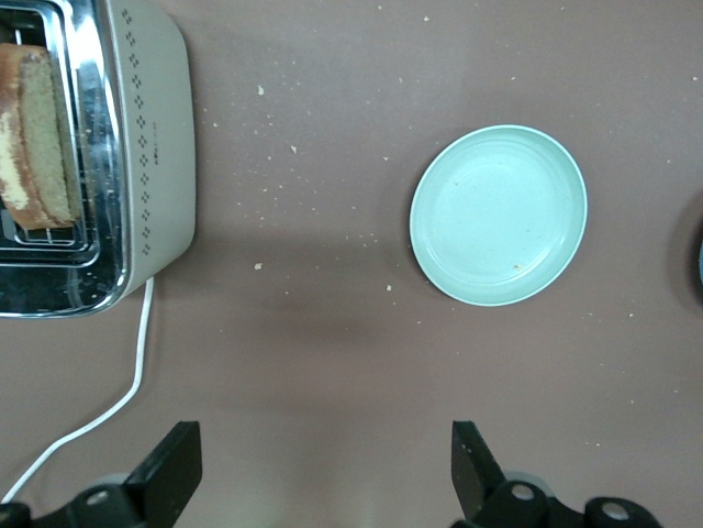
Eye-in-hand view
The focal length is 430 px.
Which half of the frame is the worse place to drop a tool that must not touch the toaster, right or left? left
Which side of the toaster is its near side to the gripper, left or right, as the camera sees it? right
